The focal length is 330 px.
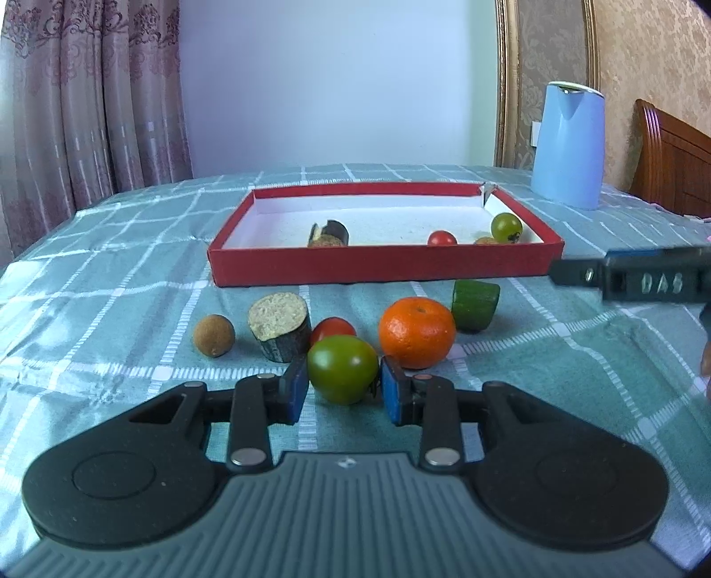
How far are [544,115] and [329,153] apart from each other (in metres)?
0.83

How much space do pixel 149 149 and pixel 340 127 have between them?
743 mm

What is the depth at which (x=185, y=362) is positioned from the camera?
184mm

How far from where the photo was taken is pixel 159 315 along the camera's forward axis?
226 mm

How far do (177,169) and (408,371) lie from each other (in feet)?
4.55

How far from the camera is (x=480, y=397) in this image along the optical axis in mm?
89

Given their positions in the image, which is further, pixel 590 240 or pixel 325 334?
pixel 590 240

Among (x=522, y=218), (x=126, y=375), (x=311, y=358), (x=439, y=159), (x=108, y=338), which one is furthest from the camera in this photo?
(x=439, y=159)

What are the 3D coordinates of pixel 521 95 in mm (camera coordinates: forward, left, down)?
(865, -581, -619)

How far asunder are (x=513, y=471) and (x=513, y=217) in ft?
1.02

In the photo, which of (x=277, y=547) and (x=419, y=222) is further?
(x=419, y=222)

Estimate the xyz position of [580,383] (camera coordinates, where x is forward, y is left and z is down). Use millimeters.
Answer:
(152, -136, 59)

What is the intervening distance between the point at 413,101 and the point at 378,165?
0.53 m

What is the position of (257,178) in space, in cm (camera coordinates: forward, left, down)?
(61.3, 17.6, -20.2)

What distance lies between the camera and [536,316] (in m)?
0.22

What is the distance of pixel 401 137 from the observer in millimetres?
1112

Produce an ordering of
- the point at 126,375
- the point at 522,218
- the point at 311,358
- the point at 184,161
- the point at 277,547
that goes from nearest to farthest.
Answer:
1. the point at 277,547
2. the point at 311,358
3. the point at 126,375
4. the point at 522,218
5. the point at 184,161

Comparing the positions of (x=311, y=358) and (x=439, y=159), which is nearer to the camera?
(x=311, y=358)

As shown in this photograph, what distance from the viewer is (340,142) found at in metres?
1.15

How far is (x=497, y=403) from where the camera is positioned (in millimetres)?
80

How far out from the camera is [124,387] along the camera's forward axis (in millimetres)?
159

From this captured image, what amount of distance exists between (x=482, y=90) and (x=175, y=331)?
3.943ft

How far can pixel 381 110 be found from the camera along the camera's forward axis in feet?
3.52
